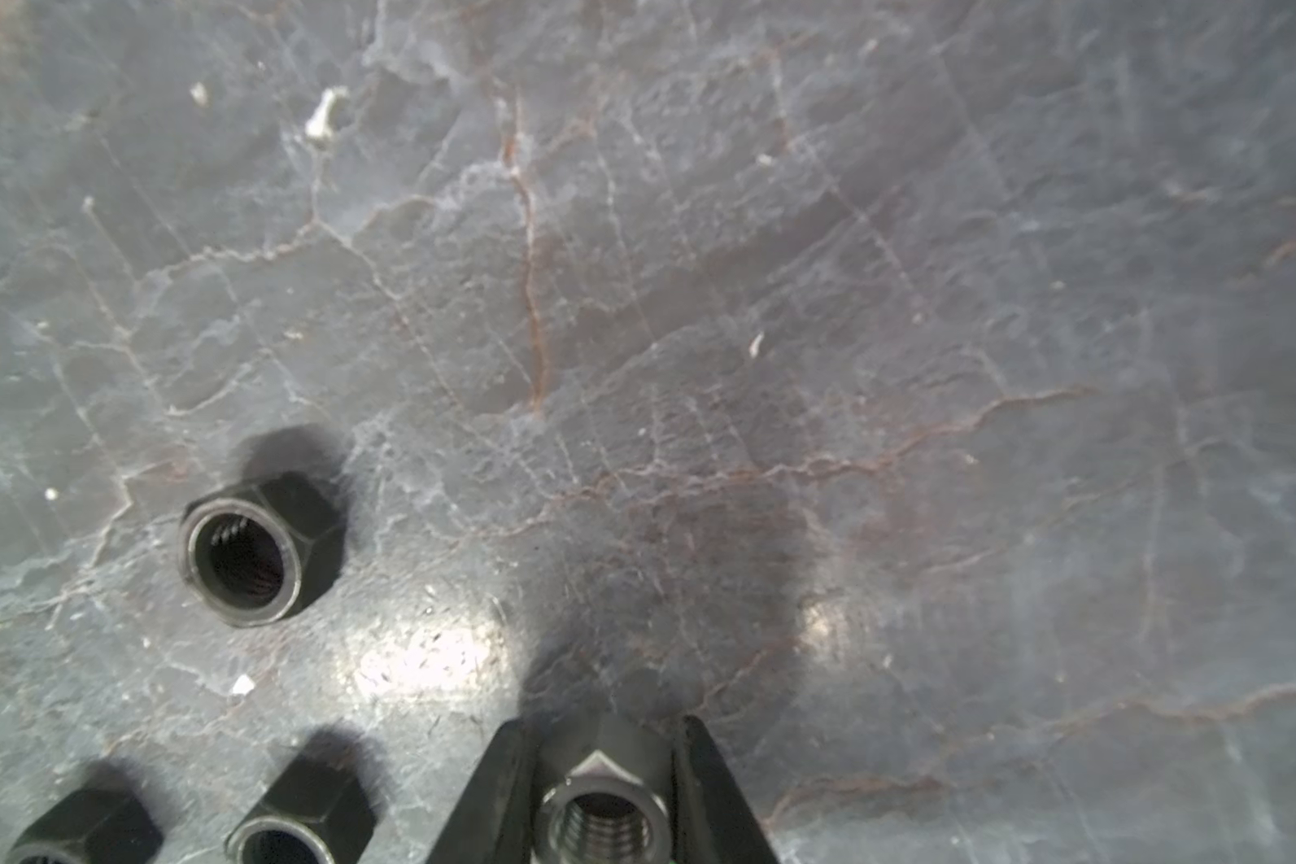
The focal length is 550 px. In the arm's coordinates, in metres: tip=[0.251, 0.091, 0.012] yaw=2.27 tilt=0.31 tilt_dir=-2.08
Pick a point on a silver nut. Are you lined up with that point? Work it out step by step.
Silver nut: at (603, 825)
Where the gripper would land: (598, 760)
Offset right in the image ≈ 0.002 m
Offset up in the image ≈ -0.011 m
Image right, in the arm's axes = (cos(yaw), sin(yaw)) = (cos(2.27), sin(2.27)) = (-0.644, 0.765)
Image up, in the arm's axes = (-sin(yaw), cos(yaw)) = (-0.765, -0.644)
Move = offset right × image right + offset up × image up = 0.002 × (-0.644, 0.765) + (-0.011) × (-0.765, -0.644) = (0.007, 0.009) m
Goal = tip + move = (0.251, 0.091) + (0.007, 0.009) = (0.258, 0.100) m
Distance to move = √(0.007² + 0.009²) = 0.011 m
Lined up (within 0.02 m)? 0.011 < 0.02, so yes
